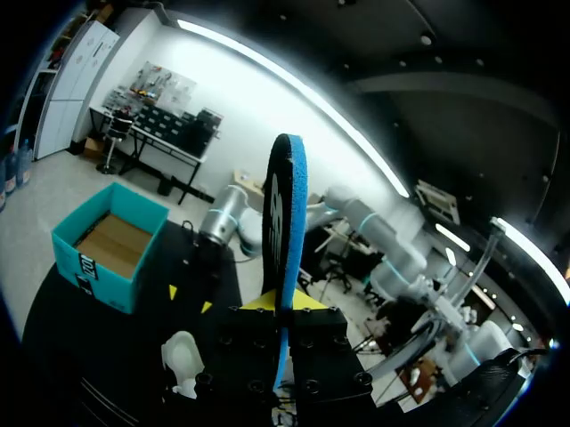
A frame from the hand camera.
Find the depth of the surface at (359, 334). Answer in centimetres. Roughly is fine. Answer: 223 centimetres from the camera.
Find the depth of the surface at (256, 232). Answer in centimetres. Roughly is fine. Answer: 53 centimetres from the camera.
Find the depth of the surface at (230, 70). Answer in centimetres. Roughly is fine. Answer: 223 centimetres from the camera.
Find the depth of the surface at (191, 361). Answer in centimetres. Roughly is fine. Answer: 30 centimetres from the camera.
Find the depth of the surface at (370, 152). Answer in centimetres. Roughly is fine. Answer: 326 centimetres from the camera.
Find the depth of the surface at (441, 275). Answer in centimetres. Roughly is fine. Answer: 486 centimetres from the camera.
